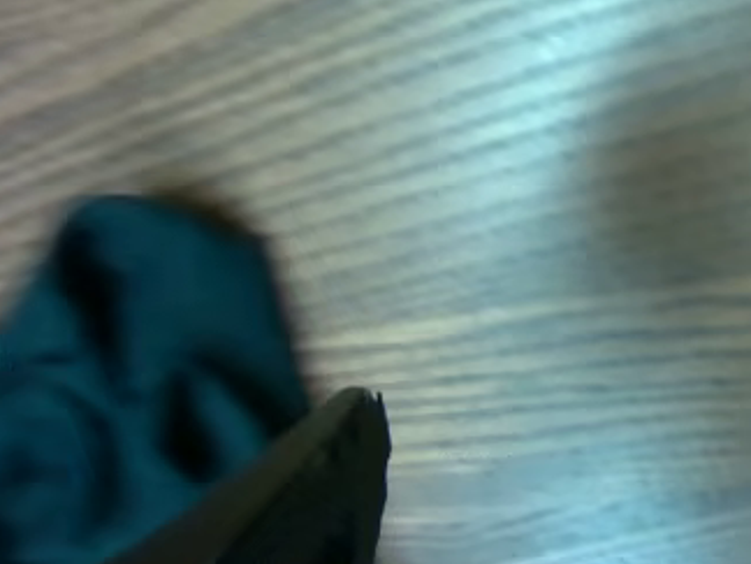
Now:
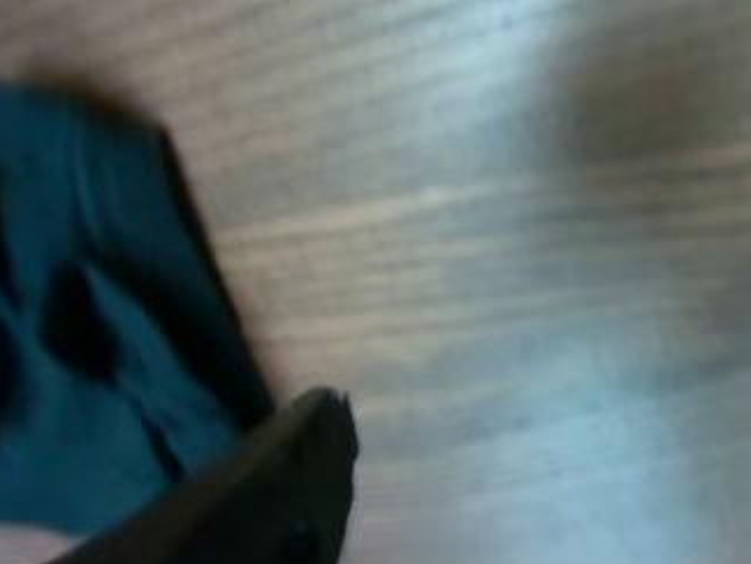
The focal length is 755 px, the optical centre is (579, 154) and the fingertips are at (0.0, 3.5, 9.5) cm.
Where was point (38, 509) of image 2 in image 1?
out of view
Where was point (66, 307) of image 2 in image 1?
[169, 409]
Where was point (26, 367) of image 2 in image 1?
[130, 467]
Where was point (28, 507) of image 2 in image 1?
out of view
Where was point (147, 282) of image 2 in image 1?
[244, 384]
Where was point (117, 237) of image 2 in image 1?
[220, 340]
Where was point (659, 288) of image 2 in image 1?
[704, 409]
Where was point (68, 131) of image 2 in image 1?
[186, 240]
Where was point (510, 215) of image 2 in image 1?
[564, 335]
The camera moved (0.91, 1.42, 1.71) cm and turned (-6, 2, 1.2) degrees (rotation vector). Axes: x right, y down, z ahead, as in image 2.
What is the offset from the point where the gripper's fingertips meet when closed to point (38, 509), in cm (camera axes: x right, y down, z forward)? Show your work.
In image 1: out of view, so can't triangulate
Estimated depth ≈ 24.2 cm
Right of the camera ≈ -17.6 cm
Down from the camera ≈ 11.5 cm
Offset = (right, down, depth) − fingertips = (-17.6, 11.5, 24.2) − (0.0, 3.5, 9.5) = (-17.6, 8.0, 14.7) cm
Between the fingers? no
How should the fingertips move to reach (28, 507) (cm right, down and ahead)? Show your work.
In image 1: out of view, so can't triangulate
Estimated depth ≈ 24.2 cm
Right of the camera ≈ -17.9 cm
Down from the camera ≈ 11.5 cm
Offset = (right, down, depth) − fingertips = (-17.9, 11.5, 24.2) − (0.0, 3.5, 9.5) = (-17.9, 8.0, 14.7) cm
Between the fingers? no
